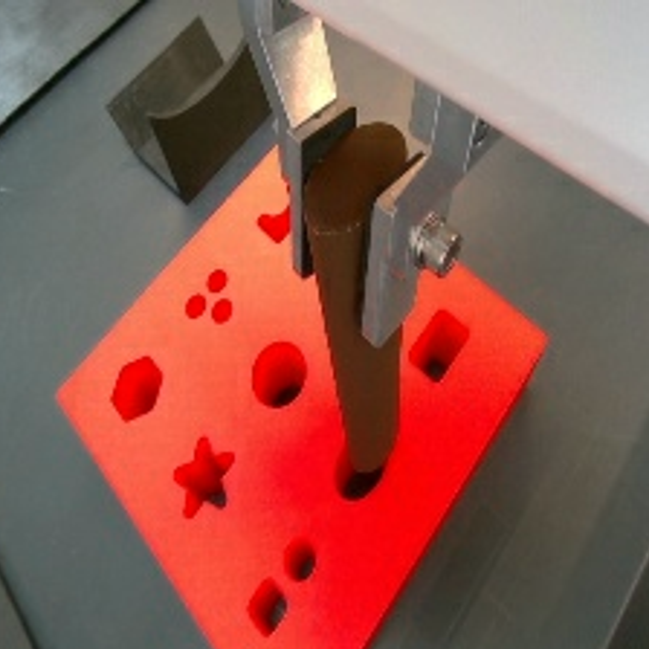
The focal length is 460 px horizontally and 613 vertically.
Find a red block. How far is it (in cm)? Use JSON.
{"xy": [288, 566], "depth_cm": 25.3}
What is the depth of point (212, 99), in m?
0.384
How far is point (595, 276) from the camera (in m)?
0.340
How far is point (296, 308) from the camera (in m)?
0.303
